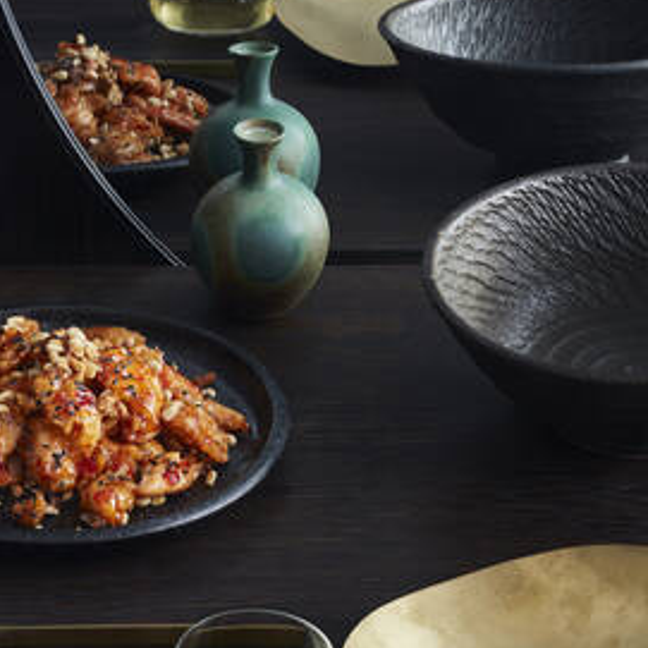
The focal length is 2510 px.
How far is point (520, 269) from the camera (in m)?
1.355
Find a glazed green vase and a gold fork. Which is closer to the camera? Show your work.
Glazed green vase: at (259, 230), depth ≈ 135.7 cm
Gold fork: at (37, 637), depth ≈ 111.3 cm
Compare the depths: 111.3 < 135.7
Closer: gold fork
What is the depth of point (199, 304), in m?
1.410
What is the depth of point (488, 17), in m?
1.688
